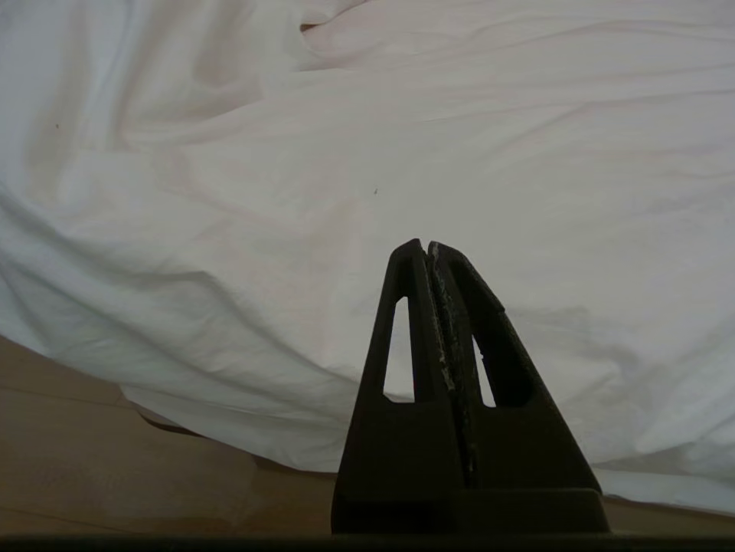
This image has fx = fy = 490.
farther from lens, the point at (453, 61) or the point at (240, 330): the point at (453, 61)
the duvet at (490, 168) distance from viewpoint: 34 centimeters
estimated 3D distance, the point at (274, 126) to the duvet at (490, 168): 16 centimeters
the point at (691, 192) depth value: 32 centimeters
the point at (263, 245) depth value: 33 centimeters
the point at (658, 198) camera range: 32 centimeters
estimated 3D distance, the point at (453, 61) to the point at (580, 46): 12 centimeters
